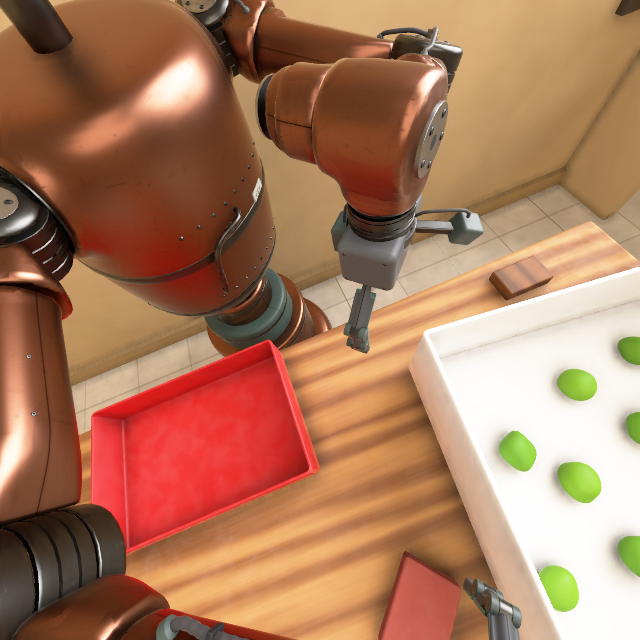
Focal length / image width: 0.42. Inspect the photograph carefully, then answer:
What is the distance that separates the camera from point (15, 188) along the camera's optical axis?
0.341 metres

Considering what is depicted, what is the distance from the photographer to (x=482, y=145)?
1.283 m

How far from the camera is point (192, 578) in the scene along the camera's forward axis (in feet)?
1.808

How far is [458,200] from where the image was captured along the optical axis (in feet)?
5.043

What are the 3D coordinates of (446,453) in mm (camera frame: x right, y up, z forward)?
(231, -243, 534)

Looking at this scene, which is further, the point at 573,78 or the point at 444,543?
the point at 573,78

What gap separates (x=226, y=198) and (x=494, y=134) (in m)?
1.327

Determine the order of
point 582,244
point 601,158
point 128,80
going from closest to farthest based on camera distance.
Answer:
point 128,80
point 582,244
point 601,158

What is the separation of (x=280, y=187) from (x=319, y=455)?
3.055 feet

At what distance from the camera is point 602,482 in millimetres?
502

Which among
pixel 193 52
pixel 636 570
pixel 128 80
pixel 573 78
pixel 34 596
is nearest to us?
pixel 34 596

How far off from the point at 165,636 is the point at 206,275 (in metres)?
0.488

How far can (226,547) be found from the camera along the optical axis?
56.4 cm

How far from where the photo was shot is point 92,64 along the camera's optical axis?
354 mm

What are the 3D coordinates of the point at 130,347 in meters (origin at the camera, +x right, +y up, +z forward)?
(-1.012, -0.147, 1.565)

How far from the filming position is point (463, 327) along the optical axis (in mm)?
474

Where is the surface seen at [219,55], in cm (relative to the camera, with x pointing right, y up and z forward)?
(-16.4, 43.1, 47.7)

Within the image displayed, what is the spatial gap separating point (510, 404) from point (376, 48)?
65.1 centimetres

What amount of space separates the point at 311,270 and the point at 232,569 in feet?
4.182

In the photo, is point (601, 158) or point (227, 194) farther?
point (601, 158)

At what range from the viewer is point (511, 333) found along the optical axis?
0.596 meters

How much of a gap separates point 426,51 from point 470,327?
1.285 feet

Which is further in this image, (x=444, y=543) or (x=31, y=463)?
(x=444, y=543)
